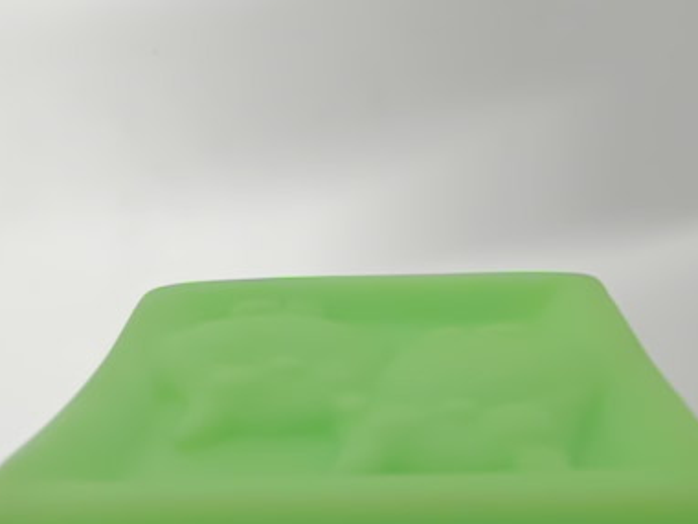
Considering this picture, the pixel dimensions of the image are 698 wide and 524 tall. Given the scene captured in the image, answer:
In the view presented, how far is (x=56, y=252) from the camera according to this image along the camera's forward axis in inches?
9.77

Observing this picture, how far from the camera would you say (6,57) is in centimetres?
23.6

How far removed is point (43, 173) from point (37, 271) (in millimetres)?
26

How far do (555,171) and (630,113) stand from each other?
2.3 cm

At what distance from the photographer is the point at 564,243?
24.0cm

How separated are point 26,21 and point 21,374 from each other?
9.3cm

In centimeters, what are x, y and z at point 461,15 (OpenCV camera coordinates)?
(2.7, -5.9, 22.6)

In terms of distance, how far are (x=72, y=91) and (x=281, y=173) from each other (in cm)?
5.5

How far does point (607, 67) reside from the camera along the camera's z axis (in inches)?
8.94

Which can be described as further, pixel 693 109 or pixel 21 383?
pixel 21 383

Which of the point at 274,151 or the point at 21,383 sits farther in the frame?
the point at 21,383

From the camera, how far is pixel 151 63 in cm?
23.4

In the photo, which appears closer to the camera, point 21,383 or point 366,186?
point 366,186

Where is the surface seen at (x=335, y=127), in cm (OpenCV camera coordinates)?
(-0.3, -3.4, 23.5)

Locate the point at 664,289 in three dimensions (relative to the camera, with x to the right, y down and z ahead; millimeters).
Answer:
(83, 7, 241)

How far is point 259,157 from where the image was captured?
0.238 metres

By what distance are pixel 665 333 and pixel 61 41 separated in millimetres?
171

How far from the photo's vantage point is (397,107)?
23.3 cm

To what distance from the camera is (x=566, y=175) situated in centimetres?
23.5

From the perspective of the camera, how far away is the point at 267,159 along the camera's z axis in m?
0.238
